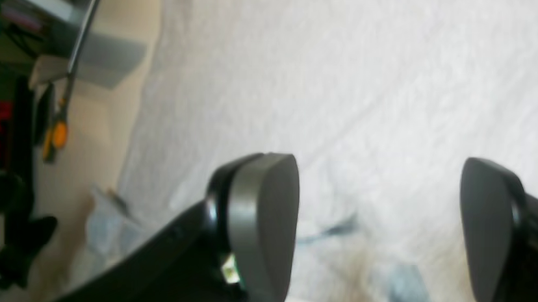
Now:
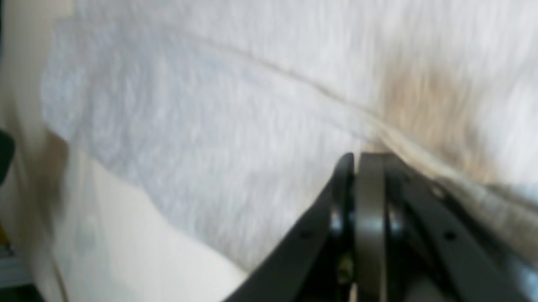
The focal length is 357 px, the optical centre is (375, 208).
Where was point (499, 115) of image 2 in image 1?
[314, 169]
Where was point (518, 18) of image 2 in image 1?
[316, 138]
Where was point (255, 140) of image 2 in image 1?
hidden
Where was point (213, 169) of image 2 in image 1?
hidden
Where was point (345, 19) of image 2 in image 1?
[262, 147]
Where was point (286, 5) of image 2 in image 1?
[238, 146]
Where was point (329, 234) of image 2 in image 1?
on the gripper
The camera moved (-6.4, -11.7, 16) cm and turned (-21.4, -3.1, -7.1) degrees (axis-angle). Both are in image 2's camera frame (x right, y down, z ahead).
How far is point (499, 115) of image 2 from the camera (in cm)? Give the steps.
In image 1: (314, 169)
Lens distortion: small
Corrected for the turn = (314, 169) rotated by (21.4, 3.1, 7.1) degrees = (342, 15)
Disparity in x = 342 − 499 = -157 px
Pixels from centre = 342 − 375 = -33 px
Depth = (focal length × move right − pixels from centre × move ahead) / disparity = (357 × (-6.4) − (-33) × 16) / (-157) = (-2284.8 − (-528)) / (-157) = -1756.8 / (-157) = 11.2 cm
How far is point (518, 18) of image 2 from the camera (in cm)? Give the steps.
In image 1: (316, 138)
Lens distortion: small
Corrected for the turn = (316, 138) rotated by (21.4, 3.1, 7.1) degrees = (347, -25)
Disparity in x = 347 − 518 = -171 px
Pixels from centre = 347 − 375 = -28 px
Depth = (focal length × move right − pixels from centre × move ahead) / disparity = (357 × (-6.4) − (-28) × 16) / (-171) = (-2284.8 − (-448)) / (-171) = -1836.8 / (-171) = 10.7 cm
